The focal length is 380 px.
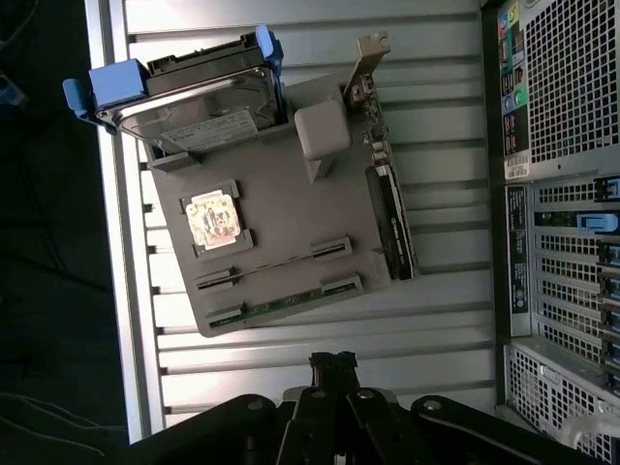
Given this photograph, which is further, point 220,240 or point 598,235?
point 220,240

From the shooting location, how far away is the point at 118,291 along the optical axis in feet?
1.203

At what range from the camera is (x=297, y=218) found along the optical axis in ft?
1.171

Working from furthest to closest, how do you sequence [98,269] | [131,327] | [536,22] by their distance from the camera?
[98,269], [131,327], [536,22]

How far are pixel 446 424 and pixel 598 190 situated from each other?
0.741ft

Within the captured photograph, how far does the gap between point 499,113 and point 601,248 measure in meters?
0.161

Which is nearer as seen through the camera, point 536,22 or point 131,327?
point 536,22

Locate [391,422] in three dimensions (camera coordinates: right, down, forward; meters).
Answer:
(0.020, 0.044, 0.089)

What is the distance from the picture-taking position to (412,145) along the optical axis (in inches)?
14.46

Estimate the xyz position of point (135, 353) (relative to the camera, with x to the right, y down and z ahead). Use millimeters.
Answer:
(-170, 113, 371)

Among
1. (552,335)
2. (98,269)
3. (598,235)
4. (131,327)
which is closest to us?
(598,235)

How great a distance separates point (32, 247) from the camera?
1.167m

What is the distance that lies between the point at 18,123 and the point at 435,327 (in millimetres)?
1348

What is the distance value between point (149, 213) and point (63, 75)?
1.097 m

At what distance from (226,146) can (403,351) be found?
0.258m

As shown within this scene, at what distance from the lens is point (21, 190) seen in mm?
1157

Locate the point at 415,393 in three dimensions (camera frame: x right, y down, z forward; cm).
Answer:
(10.5, 15.5, 37.6)

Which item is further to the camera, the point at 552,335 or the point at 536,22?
the point at 552,335

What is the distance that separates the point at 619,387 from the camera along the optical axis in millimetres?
238

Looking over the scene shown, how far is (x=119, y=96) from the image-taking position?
20.1cm

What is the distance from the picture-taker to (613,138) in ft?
0.754

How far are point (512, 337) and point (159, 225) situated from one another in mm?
353

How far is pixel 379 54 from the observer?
0.240 meters
